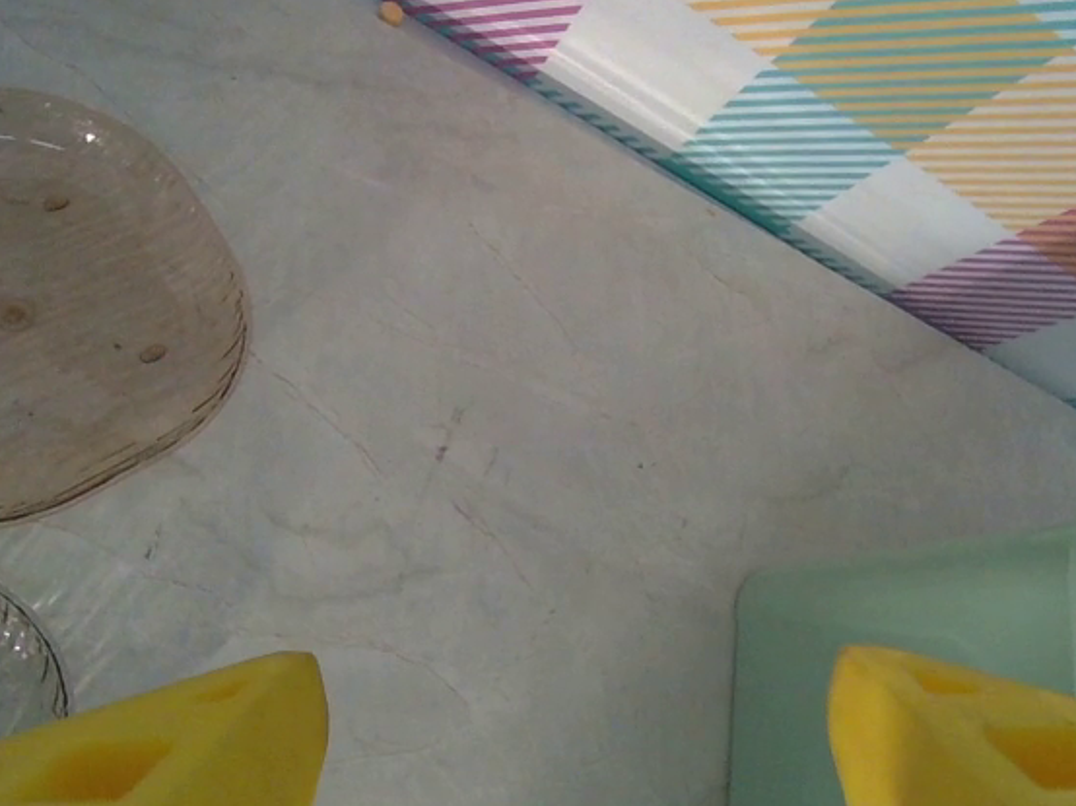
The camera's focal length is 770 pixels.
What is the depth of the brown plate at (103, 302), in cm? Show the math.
Actual size: about 13.7 cm
Opposite edges: (102, 117), (102, 484)
Size in the image = 484 - 117 = 367 px
Distance = focal length * actual size / size in the image = 770 * 13.7 / 367 = 28.7 cm
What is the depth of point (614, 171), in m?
0.404
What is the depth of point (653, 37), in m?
0.366
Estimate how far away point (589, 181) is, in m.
0.395
